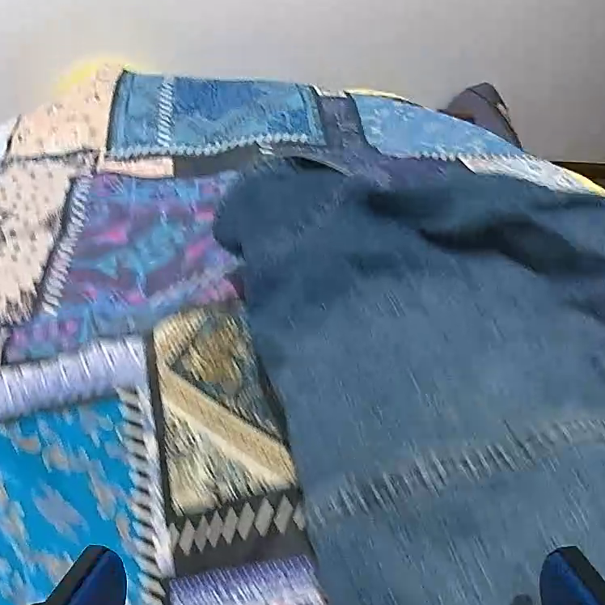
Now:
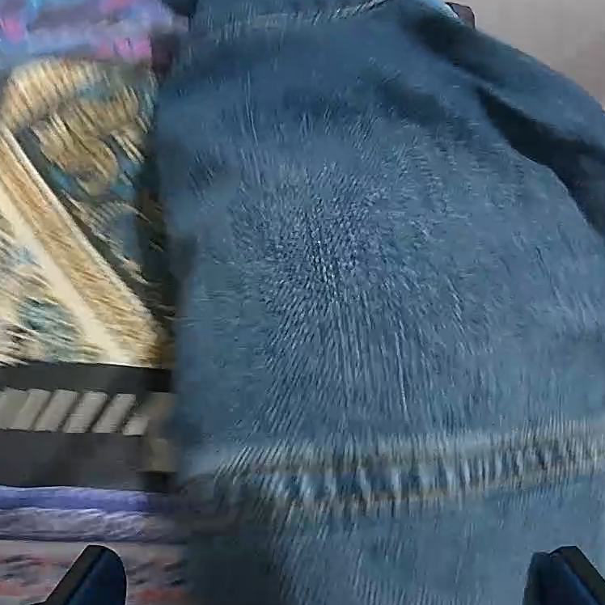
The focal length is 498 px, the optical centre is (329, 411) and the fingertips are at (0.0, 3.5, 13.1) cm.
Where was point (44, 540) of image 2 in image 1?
[250, 597]
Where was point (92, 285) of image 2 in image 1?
[249, 444]
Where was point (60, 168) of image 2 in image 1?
[205, 381]
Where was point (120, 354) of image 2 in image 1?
[276, 479]
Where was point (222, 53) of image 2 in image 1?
[264, 279]
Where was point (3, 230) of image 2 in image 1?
[184, 427]
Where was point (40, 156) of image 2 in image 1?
[191, 377]
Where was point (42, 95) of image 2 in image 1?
[177, 339]
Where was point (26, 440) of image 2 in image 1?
[230, 545]
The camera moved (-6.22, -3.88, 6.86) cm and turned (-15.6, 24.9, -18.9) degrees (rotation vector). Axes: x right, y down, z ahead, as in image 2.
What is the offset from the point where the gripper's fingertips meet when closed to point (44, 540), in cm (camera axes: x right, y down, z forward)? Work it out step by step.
Same point in image 1: (250, 597)
Lens distortion: noticeable, but triangulation still works here
With the camera's turn undone = (250, 597) rotated by (15.6, -24.9, 18.9) degrees = (-36, 397)
Shift in y = 397 - 540 = -143 px
Pixels from centre = 397 - 411 = -14 px
Depth = (focal length × move down - pixels from centre × move ahead) / shift = (498 × (-3.88) - (-14) × 6.86) / (-143) = (-1932.24 - (-96.04)) / (-143) = -1836.2 / (-143) = 12.8 cm
Right of the camera ≈ -8.5 cm
Down from the camera ≈ 3.9 cm
Offset = (right, down, depth) - fingertips = (-8.5, 3.9, 12.8) - (0.0, 3.5, 13.1) = (-8.5, 0.4, -0.3) cm
Between the fingers? no
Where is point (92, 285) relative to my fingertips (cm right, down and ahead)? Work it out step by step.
Same point in image 1: (249, 444)
Lens distortion: too large to triangulate
Depth ≈ 14.5 cm
Right of the camera ≈ -7.7 cm
Down from the camera ≈ -4.1 cm
Offset = (right, down, depth) - fingertips = (-7.7, -4.1, 14.5) - (0.0, 3.5, 13.1) = (-7.7, -7.6, 1.4) cm
Between the fingers? no
